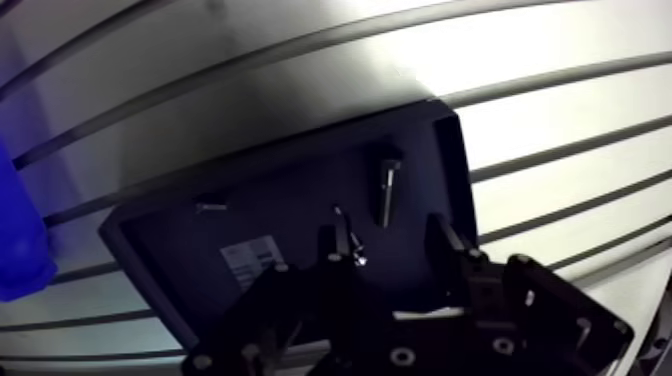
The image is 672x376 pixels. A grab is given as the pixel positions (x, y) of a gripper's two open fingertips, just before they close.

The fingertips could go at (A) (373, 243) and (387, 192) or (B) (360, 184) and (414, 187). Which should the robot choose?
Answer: B

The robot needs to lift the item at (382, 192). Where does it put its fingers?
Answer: [[347, 171], [422, 199]]

